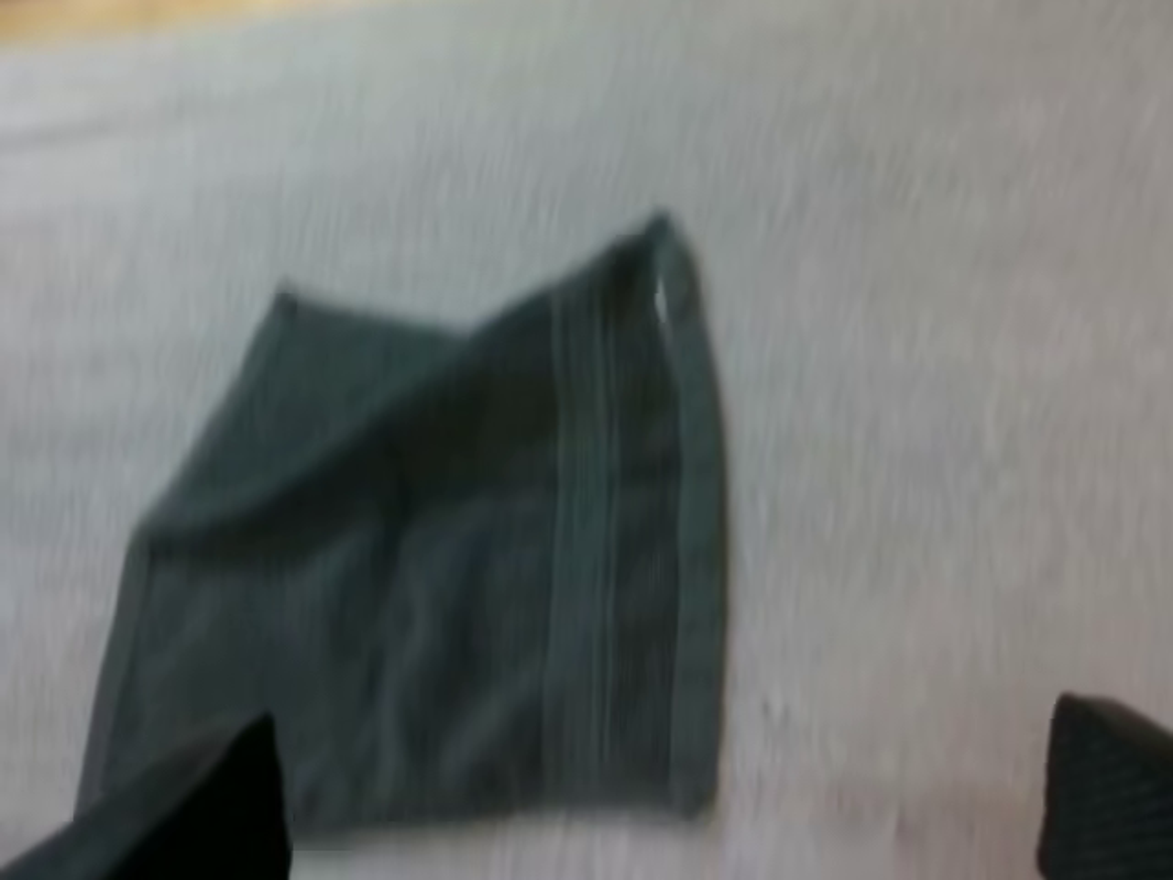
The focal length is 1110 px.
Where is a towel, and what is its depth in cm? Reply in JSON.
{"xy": [442, 571], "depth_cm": 44.0}
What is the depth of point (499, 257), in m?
0.490
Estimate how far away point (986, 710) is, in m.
0.369
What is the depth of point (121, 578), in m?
0.488
